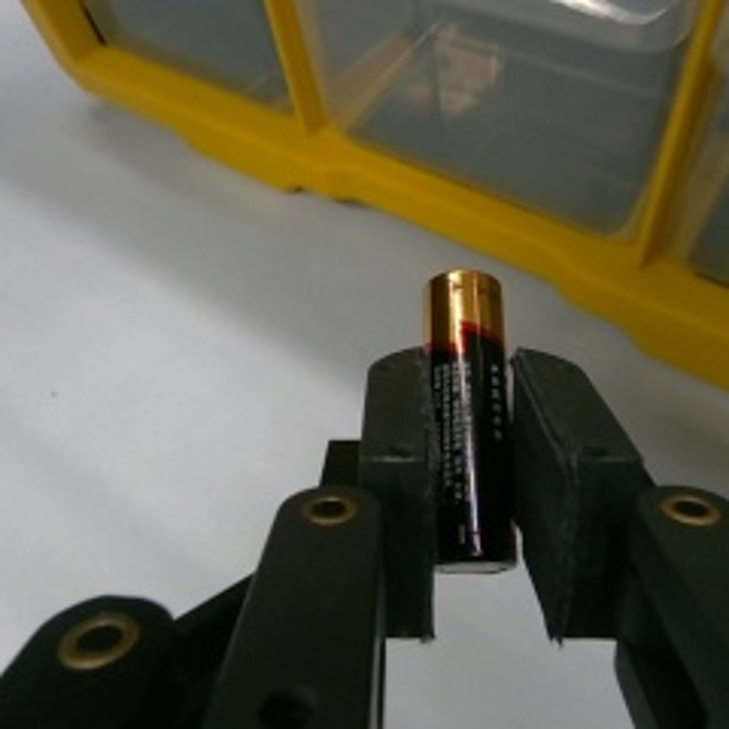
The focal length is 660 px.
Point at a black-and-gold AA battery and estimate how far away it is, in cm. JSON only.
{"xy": [463, 293], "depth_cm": 9.5}
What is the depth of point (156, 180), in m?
0.264
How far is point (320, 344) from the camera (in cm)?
21.1
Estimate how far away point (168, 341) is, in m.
0.218
